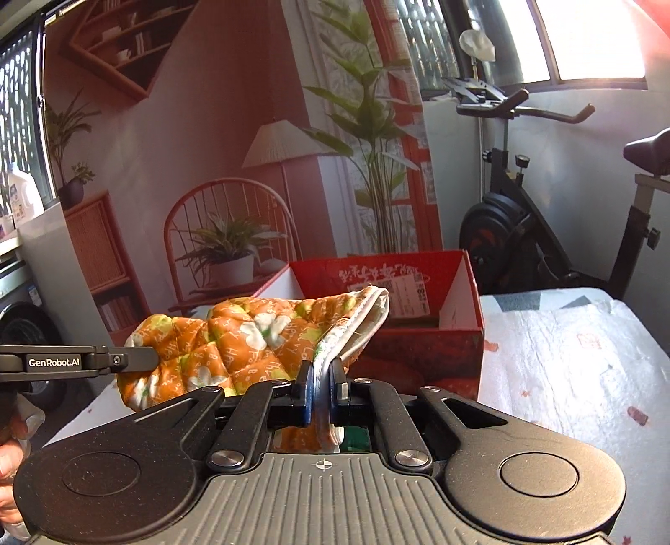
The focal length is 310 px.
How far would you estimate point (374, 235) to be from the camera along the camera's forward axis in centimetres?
101.0

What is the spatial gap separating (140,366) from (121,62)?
3.352 feet

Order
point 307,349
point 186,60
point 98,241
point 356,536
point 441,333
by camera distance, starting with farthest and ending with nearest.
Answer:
point 98,241
point 186,60
point 441,333
point 307,349
point 356,536

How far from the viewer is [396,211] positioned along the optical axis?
99.1cm

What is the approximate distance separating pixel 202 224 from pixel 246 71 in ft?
1.624

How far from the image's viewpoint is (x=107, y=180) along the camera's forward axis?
0.765 meters

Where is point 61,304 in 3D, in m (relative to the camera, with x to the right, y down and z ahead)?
(-1.244, 0.055, 1.130)

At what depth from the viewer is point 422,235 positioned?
103.5cm

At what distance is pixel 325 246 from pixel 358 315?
0.856 metres

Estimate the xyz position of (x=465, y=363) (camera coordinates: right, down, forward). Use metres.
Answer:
(0.142, 0.069, 0.278)

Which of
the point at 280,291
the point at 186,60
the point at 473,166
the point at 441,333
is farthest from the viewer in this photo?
the point at 473,166

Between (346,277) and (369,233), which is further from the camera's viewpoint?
(369,233)

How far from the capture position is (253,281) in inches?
39.07

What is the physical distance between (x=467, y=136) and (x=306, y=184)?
3.029ft

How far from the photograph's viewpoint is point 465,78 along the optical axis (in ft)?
3.061

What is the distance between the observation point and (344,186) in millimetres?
936

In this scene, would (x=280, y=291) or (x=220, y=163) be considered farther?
(x=220, y=163)

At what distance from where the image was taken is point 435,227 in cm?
103.4

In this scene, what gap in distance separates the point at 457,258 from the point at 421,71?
1512 millimetres

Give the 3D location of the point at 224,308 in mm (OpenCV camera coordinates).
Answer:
(-70, 12, 221)

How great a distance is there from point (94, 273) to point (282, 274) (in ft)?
2.507

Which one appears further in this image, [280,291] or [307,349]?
[280,291]

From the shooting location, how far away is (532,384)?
0.326 metres
